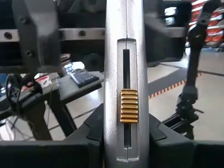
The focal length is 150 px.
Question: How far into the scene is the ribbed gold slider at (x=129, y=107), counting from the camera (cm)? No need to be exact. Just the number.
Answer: 6

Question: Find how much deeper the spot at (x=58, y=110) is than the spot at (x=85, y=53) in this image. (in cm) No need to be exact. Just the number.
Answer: 84

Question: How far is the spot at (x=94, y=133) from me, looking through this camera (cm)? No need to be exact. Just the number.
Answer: 6

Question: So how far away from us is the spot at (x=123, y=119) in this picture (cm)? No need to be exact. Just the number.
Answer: 6

